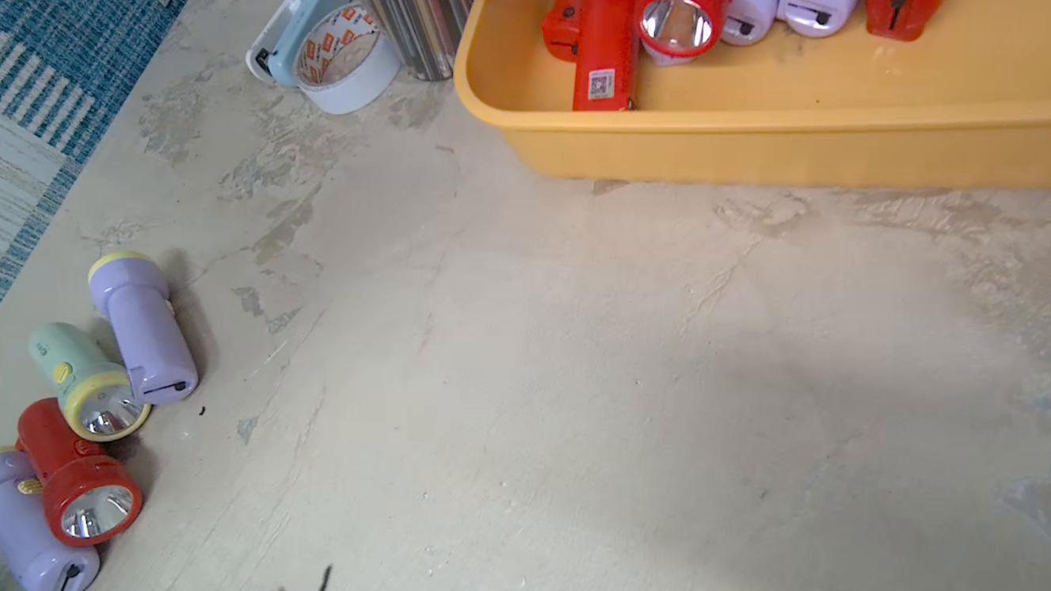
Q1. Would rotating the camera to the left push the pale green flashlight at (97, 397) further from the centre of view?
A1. no

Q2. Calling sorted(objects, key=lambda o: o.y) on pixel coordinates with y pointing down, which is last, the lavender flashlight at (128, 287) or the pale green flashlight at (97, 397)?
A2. the pale green flashlight

